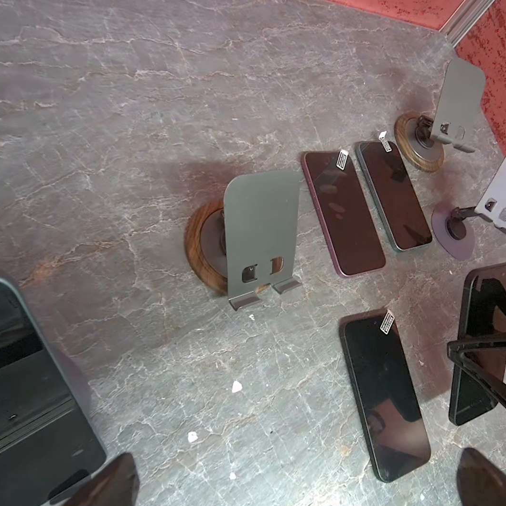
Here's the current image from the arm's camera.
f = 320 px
Query: Based on this photo, what's the distance between the grey stand near [261, 196] and the dark phone near [382, 164]?
Result: About 25.1cm, straight-line.
Query: Which is at a greater distance from the camera, the grey stand near [261, 196] or the dark phone near [382, 164]?
Result: The dark phone is farther.
Query: Could you tell me how long the dark phone near [382, 164] is in the real world?
Result: 14.6cm, roughly.
